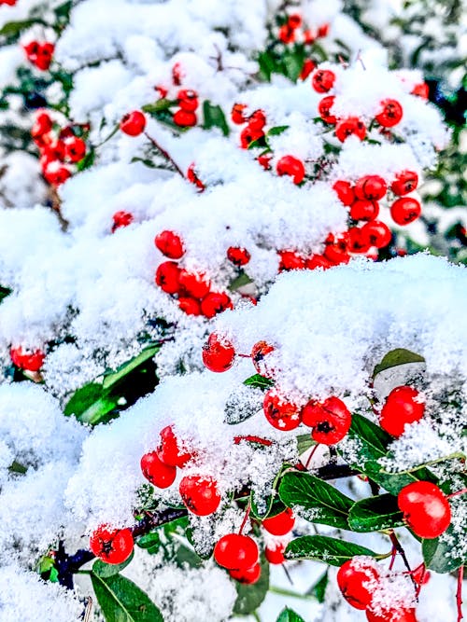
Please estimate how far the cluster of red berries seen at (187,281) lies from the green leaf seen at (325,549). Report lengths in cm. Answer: Estimated: 6.0 cm.
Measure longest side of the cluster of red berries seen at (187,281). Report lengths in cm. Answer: 1.9 cm.
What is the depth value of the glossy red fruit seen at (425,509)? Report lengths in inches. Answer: 4.4 in from the camera.
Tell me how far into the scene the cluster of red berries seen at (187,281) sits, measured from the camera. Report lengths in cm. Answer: That's 16.4 cm.
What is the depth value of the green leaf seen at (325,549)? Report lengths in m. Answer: Somewhere near 0.129 m.
